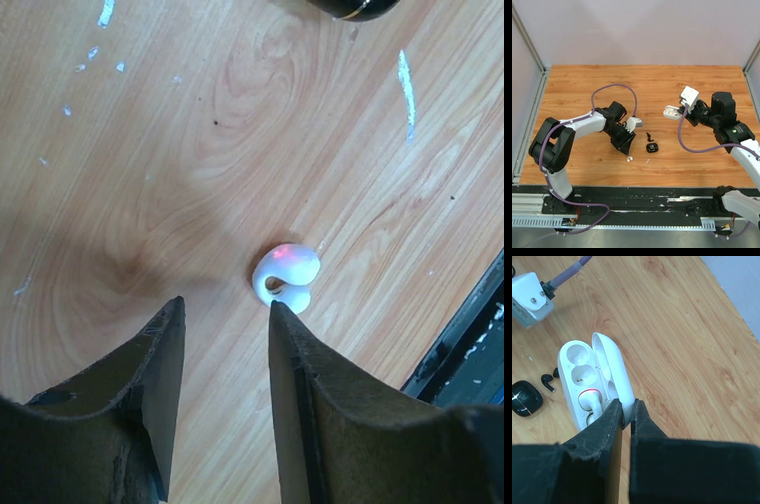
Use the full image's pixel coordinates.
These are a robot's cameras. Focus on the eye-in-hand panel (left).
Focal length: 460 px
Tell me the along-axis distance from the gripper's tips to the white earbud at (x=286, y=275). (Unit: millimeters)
17 mm
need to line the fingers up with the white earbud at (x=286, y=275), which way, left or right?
Right
